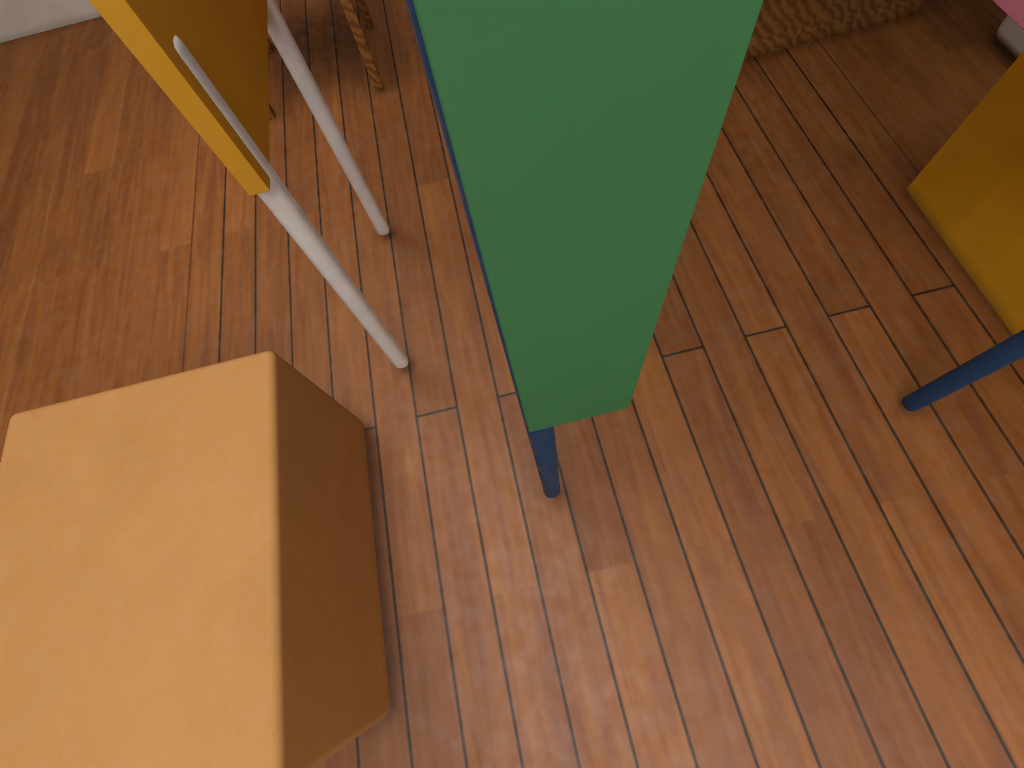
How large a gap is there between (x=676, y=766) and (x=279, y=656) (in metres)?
0.982

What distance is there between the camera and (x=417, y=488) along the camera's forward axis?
151.3 cm

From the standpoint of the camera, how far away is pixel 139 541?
97.3cm

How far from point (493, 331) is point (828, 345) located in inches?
43.06

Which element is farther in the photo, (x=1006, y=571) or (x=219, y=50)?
(x=1006, y=571)

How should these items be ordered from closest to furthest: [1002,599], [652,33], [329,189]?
[652,33]
[1002,599]
[329,189]

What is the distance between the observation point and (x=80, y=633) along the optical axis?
916 mm

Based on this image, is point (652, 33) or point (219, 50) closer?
point (652, 33)

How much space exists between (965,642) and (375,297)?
201.1 centimetres

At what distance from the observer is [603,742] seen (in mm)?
1211

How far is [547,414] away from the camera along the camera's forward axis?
605 millimetres

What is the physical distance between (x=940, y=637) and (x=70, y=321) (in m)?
3.078

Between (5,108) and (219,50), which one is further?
(5,108)

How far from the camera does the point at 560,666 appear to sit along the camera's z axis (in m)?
1.284

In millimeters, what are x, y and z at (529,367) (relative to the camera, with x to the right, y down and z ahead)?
(17, -16, 468)

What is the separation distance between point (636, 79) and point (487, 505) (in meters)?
1.357

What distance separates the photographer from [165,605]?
918mm

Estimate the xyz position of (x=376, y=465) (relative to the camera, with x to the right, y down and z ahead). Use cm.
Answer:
(-43.9, 26.4, 155.8)

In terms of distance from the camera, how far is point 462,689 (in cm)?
128.9

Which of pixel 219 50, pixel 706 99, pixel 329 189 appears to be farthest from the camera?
pixel 329 189

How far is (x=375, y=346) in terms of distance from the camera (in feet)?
5.677

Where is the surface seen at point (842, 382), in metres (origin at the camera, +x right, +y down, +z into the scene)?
(1.025, -0.005, 1.493)

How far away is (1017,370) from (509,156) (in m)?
1.945
